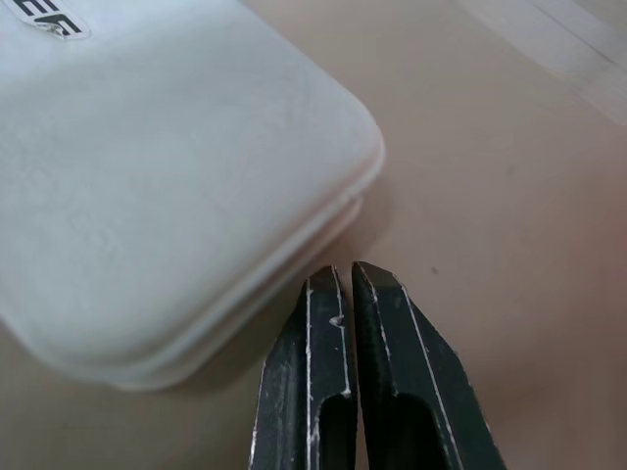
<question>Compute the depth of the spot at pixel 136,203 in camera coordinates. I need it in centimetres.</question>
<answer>I'd estimate 7.8cm.</answer>
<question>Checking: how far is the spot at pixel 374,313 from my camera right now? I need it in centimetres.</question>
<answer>The spot at pixel 374,313 sits about 7.1cm away.</answer>
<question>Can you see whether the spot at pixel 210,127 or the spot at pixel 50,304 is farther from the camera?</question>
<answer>It would be the spot at pixel 210,127.</answer>
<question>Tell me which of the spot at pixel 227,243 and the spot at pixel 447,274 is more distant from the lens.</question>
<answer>Looks like the spot at pixel 447,274.</answer>
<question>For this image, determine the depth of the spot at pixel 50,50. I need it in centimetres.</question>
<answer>I'd say 9.6cm.</answer>
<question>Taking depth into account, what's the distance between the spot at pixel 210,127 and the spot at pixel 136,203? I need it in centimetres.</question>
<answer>About 2.4cm, straight-line.</answer>
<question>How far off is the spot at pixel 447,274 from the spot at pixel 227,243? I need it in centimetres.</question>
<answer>Approximately 6.3cm.</answer>
